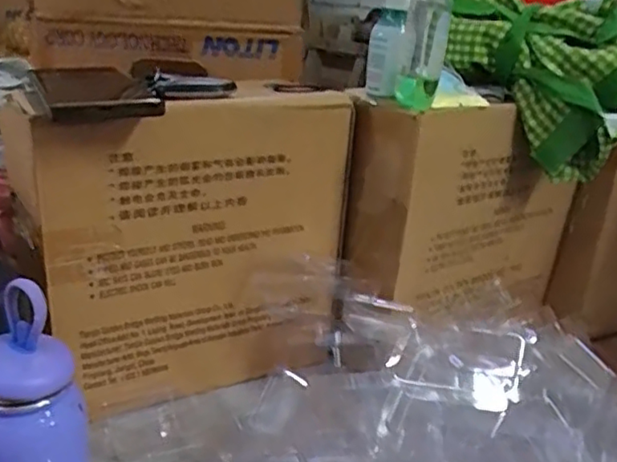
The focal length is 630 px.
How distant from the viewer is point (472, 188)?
615 millimetres

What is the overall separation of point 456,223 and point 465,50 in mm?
169

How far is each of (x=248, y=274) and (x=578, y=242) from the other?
406mm

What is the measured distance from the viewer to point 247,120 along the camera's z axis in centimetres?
52.6

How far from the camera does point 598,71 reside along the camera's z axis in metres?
0.59

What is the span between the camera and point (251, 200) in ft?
1.83

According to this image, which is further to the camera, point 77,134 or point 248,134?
point 248,134

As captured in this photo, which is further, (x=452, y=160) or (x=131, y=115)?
(x=452, y=160)

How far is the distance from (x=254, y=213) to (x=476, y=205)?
0.718 ft

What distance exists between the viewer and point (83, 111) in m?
0.43

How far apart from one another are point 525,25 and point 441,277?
251 mm

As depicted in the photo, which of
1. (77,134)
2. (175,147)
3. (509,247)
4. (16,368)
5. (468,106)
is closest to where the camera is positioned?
(16,368)

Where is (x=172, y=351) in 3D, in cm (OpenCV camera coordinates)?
(-12.6, 11.2, 57.0)

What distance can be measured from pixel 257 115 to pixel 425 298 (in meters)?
0.25

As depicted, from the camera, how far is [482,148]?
0.61m

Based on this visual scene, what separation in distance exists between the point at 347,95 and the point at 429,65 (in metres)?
0.08

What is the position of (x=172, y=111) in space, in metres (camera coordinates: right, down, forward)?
(-0.106, -0.093, 0.489)

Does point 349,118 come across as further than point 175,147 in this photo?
Yes

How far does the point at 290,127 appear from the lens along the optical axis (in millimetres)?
553

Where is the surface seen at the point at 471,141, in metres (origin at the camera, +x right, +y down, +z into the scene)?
(0.147, -0.081, 0.591)

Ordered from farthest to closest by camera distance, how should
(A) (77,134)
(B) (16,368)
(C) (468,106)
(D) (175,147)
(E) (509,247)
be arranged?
(E) (509,247), (C) (468,106), (D) (175,147), (A) (77,134), (B) (16,368)

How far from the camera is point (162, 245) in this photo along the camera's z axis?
20.64 inches

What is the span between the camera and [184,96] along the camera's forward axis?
1.694ft
